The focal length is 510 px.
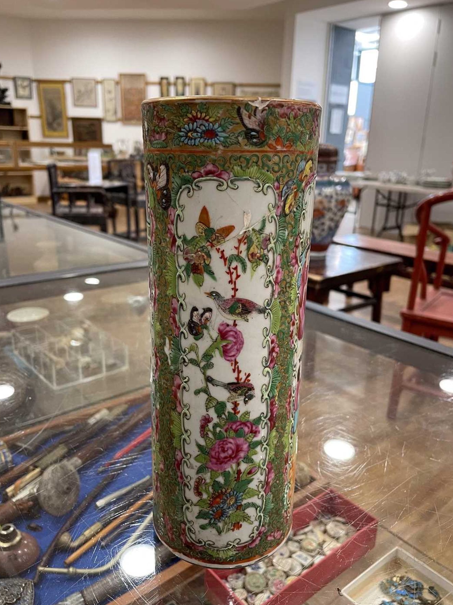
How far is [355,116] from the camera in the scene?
628 centimetres

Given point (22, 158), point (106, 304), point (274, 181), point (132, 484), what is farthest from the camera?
point (22, 158)

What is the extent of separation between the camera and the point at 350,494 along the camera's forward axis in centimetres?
56

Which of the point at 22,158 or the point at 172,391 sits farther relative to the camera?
the point at 22,158

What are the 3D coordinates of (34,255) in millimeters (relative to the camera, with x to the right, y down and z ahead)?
(-560, -135, 1478)

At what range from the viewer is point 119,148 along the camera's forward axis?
748cm

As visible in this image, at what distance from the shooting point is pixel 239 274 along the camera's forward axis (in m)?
0.36

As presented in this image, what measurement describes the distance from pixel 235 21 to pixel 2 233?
6416 millimetres

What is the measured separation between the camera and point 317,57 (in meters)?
6.02

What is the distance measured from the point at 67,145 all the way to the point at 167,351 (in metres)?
8.05

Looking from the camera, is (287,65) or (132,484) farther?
(287,65)

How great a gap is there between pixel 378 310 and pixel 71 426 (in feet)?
5.53

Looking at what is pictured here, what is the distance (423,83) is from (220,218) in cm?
562

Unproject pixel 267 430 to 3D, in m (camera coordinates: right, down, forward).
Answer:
(0.03, 0.10, 0.41)

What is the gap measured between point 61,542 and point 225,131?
41cm

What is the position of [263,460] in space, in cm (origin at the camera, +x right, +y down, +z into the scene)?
(3, 13, 41)

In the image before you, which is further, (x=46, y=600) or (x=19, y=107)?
(x=19, y=107)

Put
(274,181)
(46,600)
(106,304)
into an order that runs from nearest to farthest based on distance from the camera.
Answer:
(274,181), (46,600), (106,304)

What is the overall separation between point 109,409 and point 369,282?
1.87 metres

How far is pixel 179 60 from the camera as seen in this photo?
23.9 feet

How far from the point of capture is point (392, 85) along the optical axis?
5.41 m

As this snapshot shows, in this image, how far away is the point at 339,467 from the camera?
1.98 feet

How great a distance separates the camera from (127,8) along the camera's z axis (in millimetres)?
5472
